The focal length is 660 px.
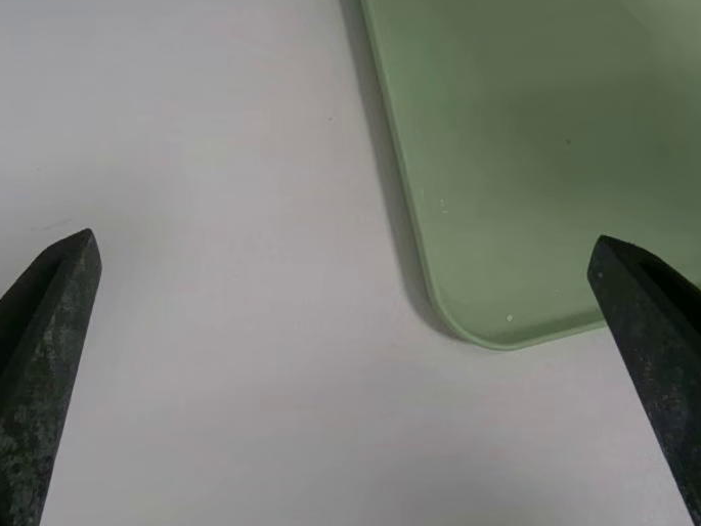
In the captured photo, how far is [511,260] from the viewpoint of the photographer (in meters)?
0.309

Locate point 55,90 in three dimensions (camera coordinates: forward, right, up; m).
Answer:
(0.268, -0.124, 0.073)

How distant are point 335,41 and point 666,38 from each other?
0.168 metres

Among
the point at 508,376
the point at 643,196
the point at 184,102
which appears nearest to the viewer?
the point at 184,102

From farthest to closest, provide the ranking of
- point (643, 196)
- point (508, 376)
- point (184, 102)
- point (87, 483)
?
1. point (643, 196)
2. point (508, 376)
3. point (184, 102)
4. point (87, 483)

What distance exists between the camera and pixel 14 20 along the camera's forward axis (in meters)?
0.267

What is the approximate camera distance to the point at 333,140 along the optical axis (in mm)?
296

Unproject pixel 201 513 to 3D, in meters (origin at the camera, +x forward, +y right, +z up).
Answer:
(0.266, -0.062, -0.104)

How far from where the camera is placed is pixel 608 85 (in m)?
0.330

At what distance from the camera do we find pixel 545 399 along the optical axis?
1.013 feet

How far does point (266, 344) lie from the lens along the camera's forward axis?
0.280 meters

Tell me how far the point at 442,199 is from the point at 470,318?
55 mm

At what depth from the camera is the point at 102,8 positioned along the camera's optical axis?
0.277 m

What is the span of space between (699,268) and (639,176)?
5.4 cm

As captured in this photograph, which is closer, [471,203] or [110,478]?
[110,478]

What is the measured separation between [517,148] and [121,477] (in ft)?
0.745

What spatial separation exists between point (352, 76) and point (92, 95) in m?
0.114

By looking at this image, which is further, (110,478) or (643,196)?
(643,196)

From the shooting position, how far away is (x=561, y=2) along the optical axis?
1.075 ft

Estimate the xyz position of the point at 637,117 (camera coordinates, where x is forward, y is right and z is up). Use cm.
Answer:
(33.2, 13.7, 7.0)

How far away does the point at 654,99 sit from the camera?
33.5 centimetres

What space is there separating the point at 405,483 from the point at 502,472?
0.150 ft

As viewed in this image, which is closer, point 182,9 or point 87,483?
point 87,483
